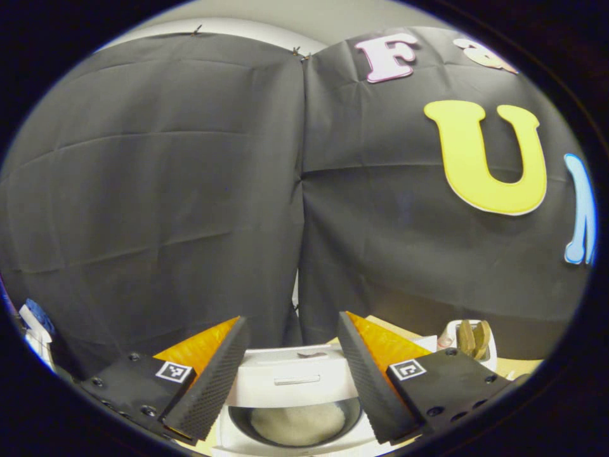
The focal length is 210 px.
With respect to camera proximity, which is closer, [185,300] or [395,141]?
[395,141]

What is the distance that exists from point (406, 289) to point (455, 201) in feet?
0.940

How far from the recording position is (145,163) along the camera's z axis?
15.16 inches

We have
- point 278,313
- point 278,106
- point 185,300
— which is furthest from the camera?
point 278,313

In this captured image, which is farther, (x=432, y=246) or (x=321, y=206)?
(x=321, y=206)

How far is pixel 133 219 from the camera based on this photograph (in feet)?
1.282

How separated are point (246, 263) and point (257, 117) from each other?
52.1 centimetres

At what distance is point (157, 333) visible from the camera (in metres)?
0.444

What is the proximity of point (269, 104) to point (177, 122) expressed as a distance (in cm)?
30.3

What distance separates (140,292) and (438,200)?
2.707ft

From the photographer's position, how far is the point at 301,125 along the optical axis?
604mm

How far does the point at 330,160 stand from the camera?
1.915ft

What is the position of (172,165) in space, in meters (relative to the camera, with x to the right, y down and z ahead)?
(-0.348, -0.194, 0.431)

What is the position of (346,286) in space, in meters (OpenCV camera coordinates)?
(0.137, 0.213, 0.625)

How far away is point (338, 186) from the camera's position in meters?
0.580

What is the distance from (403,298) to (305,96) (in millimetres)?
815

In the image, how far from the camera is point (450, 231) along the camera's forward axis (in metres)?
0.373

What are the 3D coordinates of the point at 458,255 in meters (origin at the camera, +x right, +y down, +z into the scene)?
(0.355, 0.067, 0.363)

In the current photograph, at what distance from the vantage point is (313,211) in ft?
2.190

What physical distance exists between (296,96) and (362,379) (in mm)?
800

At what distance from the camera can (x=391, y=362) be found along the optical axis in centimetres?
7.5

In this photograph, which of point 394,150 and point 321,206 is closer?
point 394,150

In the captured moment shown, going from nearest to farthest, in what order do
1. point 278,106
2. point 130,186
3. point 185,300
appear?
point 130,186 < point 185,300 < point 278,106
